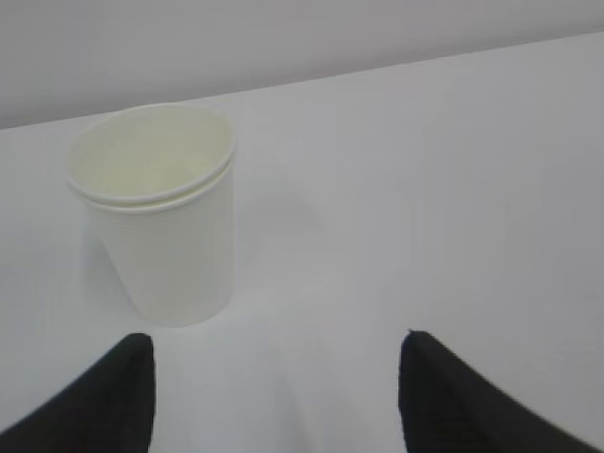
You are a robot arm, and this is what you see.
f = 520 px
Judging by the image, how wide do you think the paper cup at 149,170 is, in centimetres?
around 6 centimetres
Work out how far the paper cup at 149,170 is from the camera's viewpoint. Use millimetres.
around 246 millimetres
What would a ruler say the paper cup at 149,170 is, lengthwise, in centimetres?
around 10 centimetres
